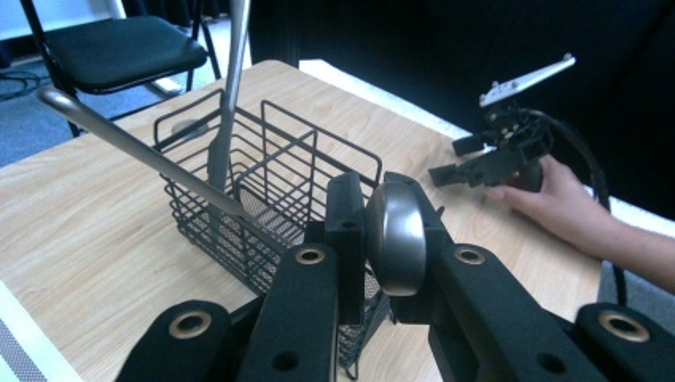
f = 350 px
Q: What distance separates the spot at pixel [634, 152] from the camera? Measure in meters.
A: Looks like 1.031 m.
Q: How far back from the lens is the spot at pixel [312, 31]? Measure in meters.
A: I'd say 1.636 m.
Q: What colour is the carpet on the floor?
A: Blue
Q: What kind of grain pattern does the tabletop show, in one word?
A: Wood
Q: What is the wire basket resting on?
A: The wire basket is on the table.
Q: Give me the depth of the spot near [394, 239]. Measure in meters.
A: 0.078 m from the camera.
